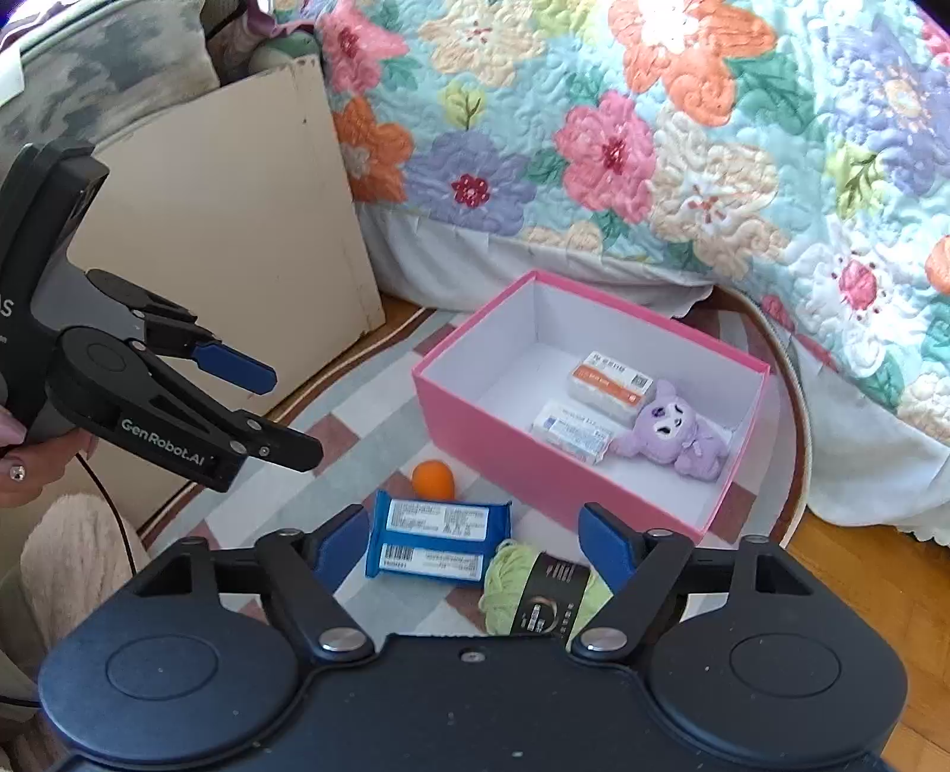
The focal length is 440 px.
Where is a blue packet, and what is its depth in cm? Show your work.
Location: (437, 540)
Endpoints: (435, 578), (442, 502)
Apparent size = √((442 - 435)² + (578 - 502)²) = 76 px
True size ≈ 6.9 cm
Depth = focal length · true size / apparent size = 440 · 6.9 / 76 = 39.9 cm
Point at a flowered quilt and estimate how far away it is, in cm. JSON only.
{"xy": [766, 148], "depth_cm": 24.3}
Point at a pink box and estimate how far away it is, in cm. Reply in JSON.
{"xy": [483, 384], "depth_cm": 50.3}
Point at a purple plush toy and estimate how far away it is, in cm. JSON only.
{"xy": [668, 432], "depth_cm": 40.9}
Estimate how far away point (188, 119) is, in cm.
28.4
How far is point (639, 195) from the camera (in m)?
0.402
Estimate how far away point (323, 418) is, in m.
0.517
